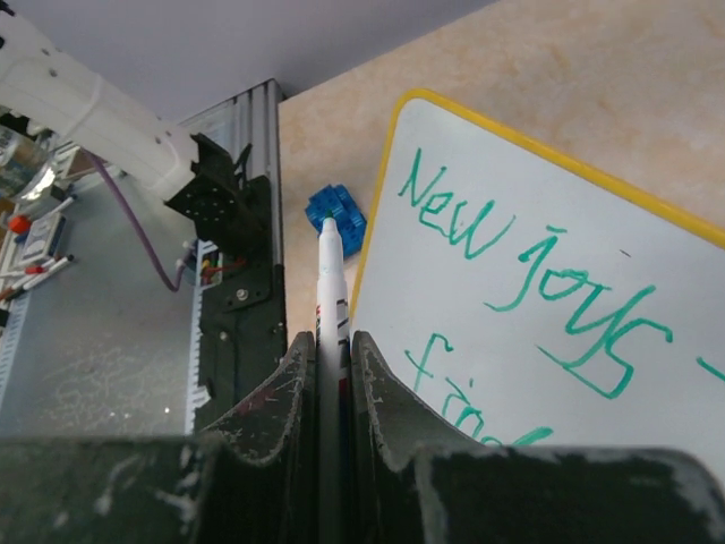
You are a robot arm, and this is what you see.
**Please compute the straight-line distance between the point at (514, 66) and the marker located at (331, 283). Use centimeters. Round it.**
around 55cm

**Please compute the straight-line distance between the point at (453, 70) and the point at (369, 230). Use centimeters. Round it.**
around 36cm

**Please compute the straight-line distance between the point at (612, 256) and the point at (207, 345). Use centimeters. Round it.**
around 47cm

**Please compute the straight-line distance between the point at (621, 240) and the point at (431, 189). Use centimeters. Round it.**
around 12cm

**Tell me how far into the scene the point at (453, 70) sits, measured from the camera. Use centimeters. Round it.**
around 64cm

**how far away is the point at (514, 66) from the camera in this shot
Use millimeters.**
around 599mm

